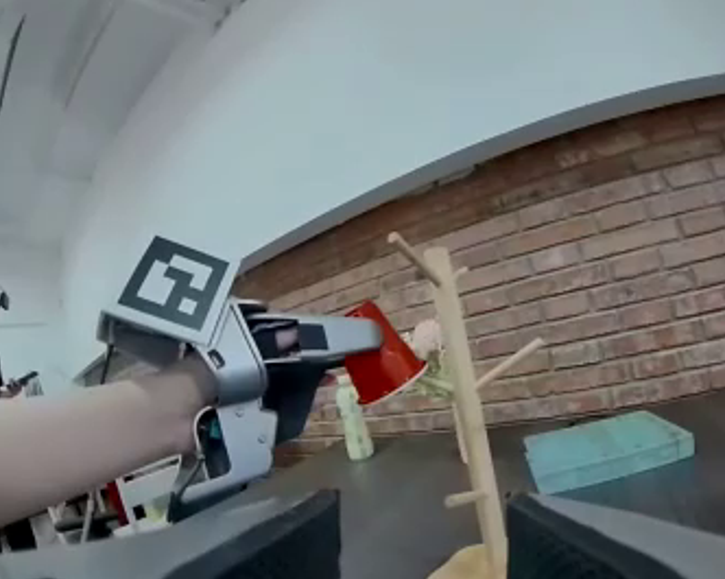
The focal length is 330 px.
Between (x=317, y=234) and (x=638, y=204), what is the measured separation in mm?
951

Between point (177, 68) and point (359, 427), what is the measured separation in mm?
2234

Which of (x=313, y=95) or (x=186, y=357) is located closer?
(x=186, y=357)

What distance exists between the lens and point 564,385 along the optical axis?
66.4 centimetres

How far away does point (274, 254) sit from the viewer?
3.885ft

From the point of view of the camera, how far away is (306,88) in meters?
1.034

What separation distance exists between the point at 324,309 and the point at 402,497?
707mm

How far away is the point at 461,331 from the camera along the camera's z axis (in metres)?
0.265

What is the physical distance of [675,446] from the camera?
0.310 metres

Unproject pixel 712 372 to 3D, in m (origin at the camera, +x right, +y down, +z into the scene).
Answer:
(0.760, 0.159, 0.462)

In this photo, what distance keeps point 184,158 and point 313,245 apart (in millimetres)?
922

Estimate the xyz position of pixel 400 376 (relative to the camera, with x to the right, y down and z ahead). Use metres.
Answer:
(0.029, 0.068, 0.248)

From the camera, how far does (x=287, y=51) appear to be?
112.0 centimetres

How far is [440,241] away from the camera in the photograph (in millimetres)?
883

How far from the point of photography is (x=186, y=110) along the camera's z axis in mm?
1563

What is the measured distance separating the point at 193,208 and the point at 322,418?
1.056m

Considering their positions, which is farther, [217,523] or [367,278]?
[367,278]

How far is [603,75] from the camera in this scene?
535 mm

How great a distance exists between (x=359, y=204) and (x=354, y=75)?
0.399 m

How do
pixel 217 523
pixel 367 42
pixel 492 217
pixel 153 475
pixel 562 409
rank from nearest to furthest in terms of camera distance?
pixel 217 523 < pixel 562 409 < pixel 492 217 < pixel 367 42 < pixel 153 475

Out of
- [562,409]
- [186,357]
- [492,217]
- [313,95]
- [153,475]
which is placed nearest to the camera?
[186,357]

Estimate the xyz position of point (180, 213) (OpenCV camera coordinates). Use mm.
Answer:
(-856, -368, 1490)
